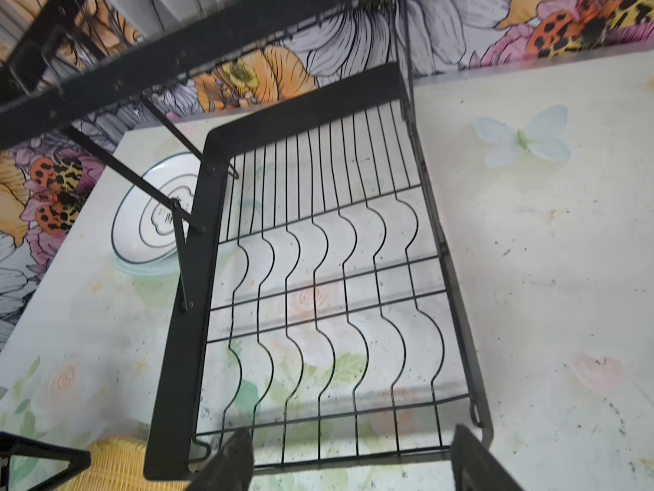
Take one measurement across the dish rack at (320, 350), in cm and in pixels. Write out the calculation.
True size ≈ 32.6 cm
Edges: (174, 30), (264, 472)
Size in pixels = √((264 − 174)² + (472 − 30)²) = 451 px
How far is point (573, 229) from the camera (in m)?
0.293
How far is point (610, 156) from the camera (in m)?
0.311
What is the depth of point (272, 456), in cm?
29.3
